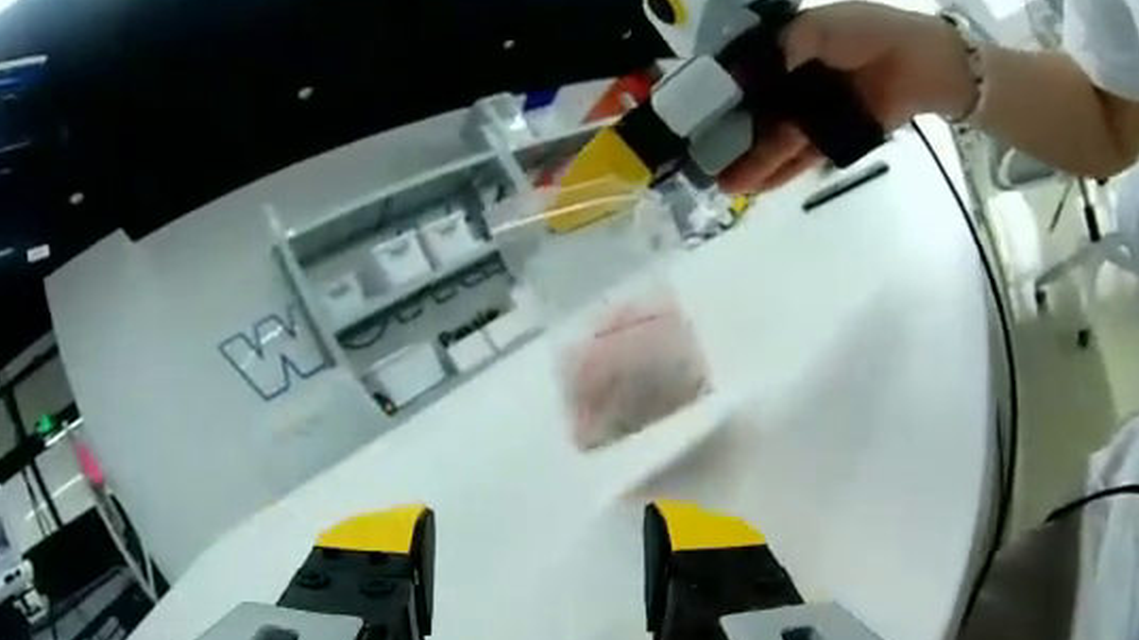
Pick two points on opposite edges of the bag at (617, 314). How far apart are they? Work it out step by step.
Real size: about 11.0 cm
Endpoints: (568, 189), (658, 419)
Size in pixels = sqrt((658 - 568)^2 + (419 - 189)^2) = 247 px
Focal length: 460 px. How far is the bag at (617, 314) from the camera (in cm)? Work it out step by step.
Depth = focal length * real size / size in pixels = 460 * 11.0 / 247 = 20.5 cm
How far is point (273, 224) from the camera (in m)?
2.378
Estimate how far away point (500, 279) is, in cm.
367.0
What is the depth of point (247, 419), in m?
2.536
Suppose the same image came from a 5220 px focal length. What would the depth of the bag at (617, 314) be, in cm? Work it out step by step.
Depth = focal length * real size / size in pixels = 5220 * 11.0 / 247 = 232.5 cm
